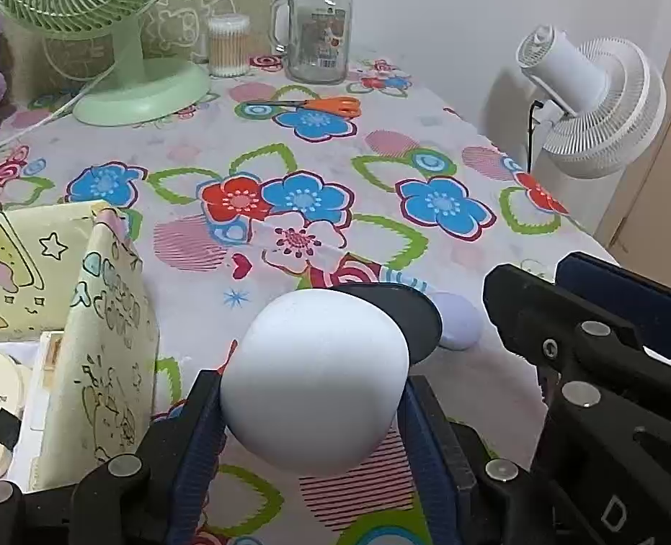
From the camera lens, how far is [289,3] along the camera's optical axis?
461 millimetres

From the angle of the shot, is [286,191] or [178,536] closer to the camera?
[178,536]

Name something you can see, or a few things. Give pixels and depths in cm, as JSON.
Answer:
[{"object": "cotton-swab tub", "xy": [227, 44], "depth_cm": 49.6}, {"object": "white floor fan", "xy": [593, 104], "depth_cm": 63.0}, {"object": "yellow patterned box", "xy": [103, 313], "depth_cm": 14.7}]

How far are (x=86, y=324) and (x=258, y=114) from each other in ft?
1.195

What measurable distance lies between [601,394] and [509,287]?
0.060m

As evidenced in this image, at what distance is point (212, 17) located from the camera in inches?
20.82

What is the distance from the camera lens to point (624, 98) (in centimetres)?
57.9

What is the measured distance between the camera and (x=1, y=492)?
0.058m

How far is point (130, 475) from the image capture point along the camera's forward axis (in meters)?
0.070

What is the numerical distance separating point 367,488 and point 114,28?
1.440 ft

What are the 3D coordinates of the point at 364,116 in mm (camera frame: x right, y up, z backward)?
(32, 168, -457)

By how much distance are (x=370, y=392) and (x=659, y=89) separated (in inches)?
30.59

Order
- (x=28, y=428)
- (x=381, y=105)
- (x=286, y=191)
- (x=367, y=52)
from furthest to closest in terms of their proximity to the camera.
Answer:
1. (x=367, y=52)
2. (x=381, y=105)
3. (x=286, y=191)
4. (x=28, y=428)

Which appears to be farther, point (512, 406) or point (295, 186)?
point (295, 186)

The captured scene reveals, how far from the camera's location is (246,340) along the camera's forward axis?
117 millimetres

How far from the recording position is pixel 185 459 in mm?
79

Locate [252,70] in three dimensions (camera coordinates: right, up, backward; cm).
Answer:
(-10.8, 27.2, -54.4)

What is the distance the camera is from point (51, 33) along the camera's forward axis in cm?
32.0
